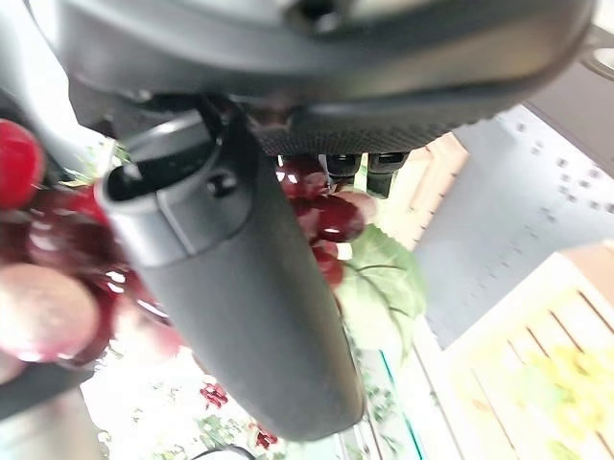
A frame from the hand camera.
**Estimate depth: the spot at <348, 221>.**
Its depth is about 0.124 meters.

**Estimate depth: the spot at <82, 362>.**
Its depth is about 0.092 meters.

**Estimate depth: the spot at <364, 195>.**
Its depth is about 0.141 meters.

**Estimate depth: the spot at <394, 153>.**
Its depth is about 0.129 meters.

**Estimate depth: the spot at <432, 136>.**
Its depth is about 0.073 meters.

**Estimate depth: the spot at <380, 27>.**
Its depth is about 0.041 meters.

